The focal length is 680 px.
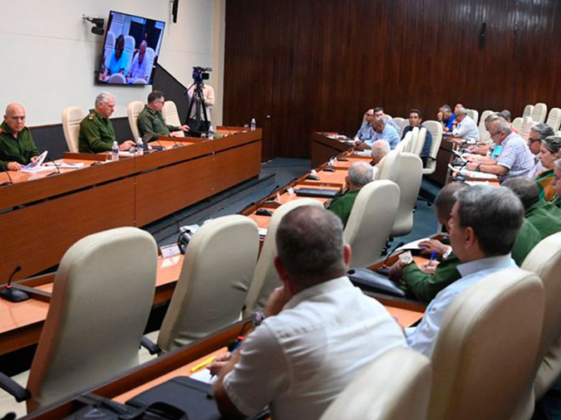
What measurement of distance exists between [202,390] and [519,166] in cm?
519

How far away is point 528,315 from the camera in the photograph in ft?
5.31

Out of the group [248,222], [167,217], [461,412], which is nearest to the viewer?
[461,412]

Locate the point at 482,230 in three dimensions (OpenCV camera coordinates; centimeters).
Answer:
(64, 6, 215)

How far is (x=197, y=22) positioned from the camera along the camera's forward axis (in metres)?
11.9

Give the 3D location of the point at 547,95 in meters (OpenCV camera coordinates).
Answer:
(5.64, -2.42, 14.19)

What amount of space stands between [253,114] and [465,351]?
12.1 m

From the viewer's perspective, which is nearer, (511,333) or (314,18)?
(511,333)

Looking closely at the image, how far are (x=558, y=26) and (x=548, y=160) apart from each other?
34.1ft

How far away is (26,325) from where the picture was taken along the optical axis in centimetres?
246

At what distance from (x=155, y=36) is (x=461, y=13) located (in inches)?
262

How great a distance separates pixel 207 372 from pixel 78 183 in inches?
132

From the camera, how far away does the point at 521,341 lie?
63.9 inches

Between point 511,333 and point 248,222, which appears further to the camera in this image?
point 248,222

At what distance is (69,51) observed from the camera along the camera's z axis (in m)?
8.12

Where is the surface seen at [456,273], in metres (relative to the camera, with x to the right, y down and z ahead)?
(0.66, 0.24, 2.53)

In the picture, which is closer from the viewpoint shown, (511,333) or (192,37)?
(511,333)

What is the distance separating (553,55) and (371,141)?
6852 mm

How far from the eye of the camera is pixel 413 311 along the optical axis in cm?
266

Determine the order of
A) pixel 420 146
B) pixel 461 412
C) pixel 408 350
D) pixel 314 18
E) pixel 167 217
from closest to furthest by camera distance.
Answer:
1. pixel 408 350
2. pixel 461 412
3. pixel 167 217
4. pixel 420 146
5. pixel 314 18

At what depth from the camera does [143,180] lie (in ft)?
20.0

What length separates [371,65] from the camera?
529 inches

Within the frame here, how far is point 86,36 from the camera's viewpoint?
27.8ft
